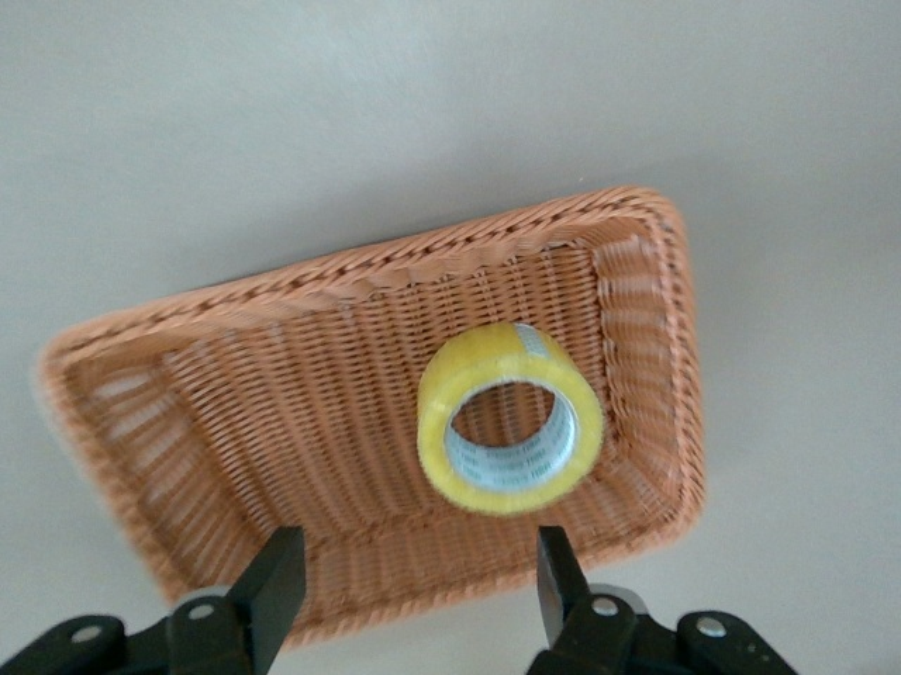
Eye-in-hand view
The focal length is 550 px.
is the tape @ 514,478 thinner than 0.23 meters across Yes
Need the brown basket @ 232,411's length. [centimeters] Roughly 34.4 centimeters
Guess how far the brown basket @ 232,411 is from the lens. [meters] Roughly 0.354 meters
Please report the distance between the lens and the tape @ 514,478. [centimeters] Roughly 35.2 centimeters
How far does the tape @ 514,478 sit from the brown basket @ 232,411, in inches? Roughly 7.4 inches
